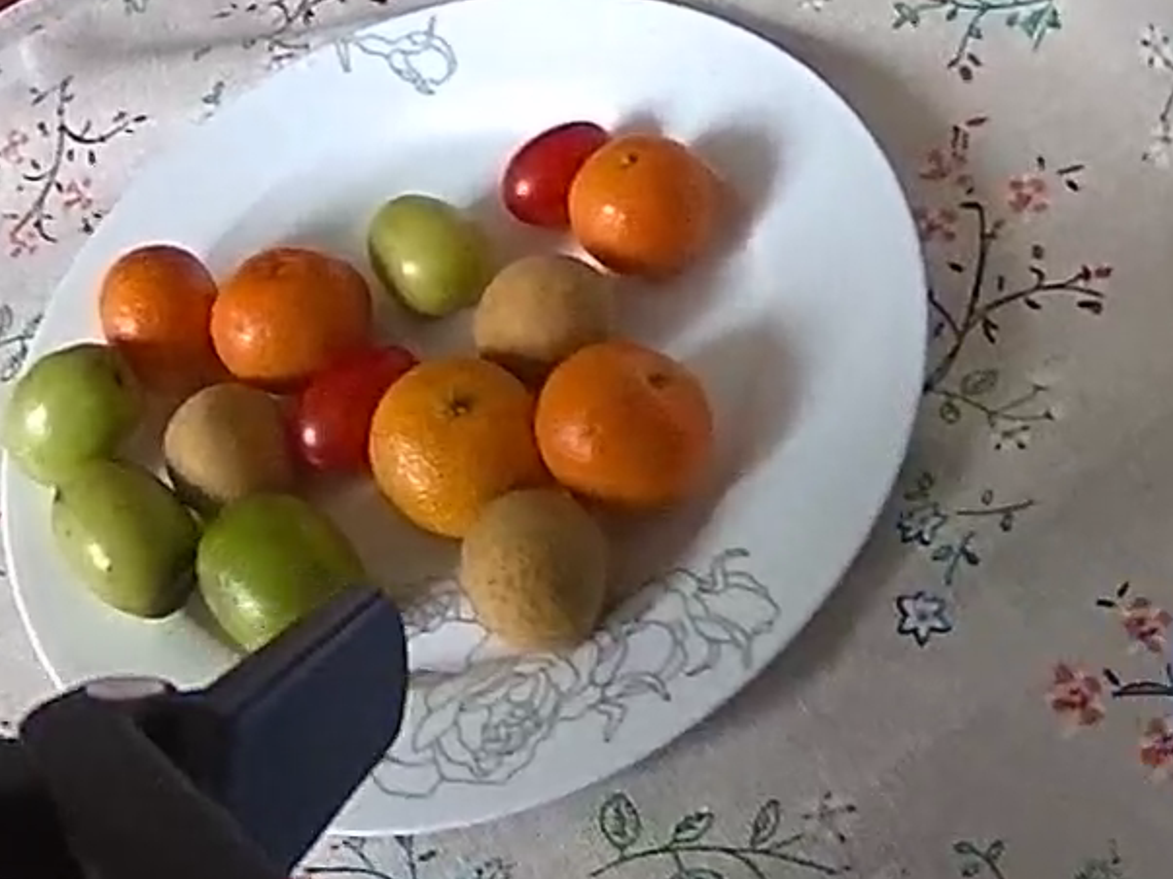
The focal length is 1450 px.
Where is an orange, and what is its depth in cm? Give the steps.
Location: (446, 442)
Endpoints: (379, 493), (525, 393)
Apparent span = √((525 − 379)² + (493 − 393)²) = 177 px
True span ≈ 3.4 cm
Distance = focal length × true span / apparent span = 1450 × 3.4 / 177 = 27.9 cm
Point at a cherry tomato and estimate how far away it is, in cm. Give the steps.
Location: (327, 424)
Endpoints: (313, 468), (372, 350)
Apparent span = √((372 − 313)² + (468 − 350)²) = 132 px
True span ≈ 2.7 cm
Distance = focal length × true span / apparent span = 1450 × 2.7 / 132 = 29.7 cm
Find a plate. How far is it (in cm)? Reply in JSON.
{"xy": [804, 319], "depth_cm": 28.7}
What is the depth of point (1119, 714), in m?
0.235
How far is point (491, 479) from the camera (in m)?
0.257
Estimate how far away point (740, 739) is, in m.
0.244
